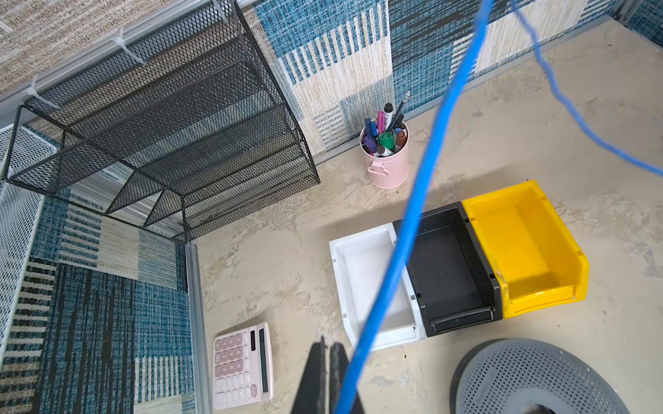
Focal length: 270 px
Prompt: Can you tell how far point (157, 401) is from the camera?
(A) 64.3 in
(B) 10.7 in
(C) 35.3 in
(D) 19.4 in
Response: D

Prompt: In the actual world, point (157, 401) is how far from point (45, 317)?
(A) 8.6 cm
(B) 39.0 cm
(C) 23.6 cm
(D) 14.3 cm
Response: C

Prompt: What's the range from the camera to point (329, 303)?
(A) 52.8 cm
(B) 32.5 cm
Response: A

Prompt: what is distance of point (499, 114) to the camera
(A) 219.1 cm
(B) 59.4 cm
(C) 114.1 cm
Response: B

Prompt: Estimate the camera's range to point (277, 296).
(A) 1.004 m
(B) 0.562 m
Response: B

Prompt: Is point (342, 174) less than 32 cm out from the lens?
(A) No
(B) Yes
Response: A

